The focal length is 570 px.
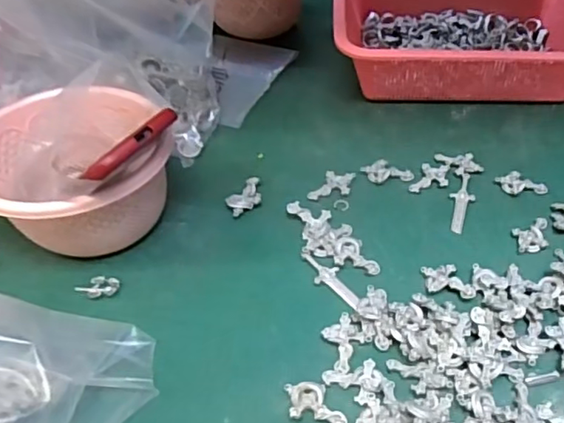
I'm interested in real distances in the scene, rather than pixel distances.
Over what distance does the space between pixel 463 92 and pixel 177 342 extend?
41.4cm

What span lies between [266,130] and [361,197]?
146 mm

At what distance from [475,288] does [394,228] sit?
0.335 feet

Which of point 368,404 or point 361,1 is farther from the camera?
point 361,1

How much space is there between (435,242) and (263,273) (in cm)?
15.5

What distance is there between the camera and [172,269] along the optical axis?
0.513 meters

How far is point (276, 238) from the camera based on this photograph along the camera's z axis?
1.702ft

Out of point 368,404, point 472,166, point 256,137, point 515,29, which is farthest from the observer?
point 515,29

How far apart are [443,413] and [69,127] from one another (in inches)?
15.51

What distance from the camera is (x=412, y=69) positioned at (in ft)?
2.111

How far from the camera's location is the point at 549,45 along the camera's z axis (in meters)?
0.706

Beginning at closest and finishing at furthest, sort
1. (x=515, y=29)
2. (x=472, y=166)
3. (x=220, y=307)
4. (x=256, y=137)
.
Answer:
(x=220, y=307)
(x=472, y=166)
(x=256, y=137)
(x=515, y=29)

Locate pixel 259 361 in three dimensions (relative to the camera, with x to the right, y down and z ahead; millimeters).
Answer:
(-15, 114, 439)

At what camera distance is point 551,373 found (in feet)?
1.282

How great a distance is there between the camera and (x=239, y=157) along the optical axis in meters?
0.606

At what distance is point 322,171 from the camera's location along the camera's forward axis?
57.2cm

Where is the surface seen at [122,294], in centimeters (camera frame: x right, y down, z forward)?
(-12.2, 6.8, 49.6)

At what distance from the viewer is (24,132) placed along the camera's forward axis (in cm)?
54.1

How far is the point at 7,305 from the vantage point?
0.411m

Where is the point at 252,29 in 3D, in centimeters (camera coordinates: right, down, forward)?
(-2.8, -21.8, 73.0)

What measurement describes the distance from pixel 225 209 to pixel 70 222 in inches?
5.03

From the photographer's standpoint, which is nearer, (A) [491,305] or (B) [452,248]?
(A) [491,305]
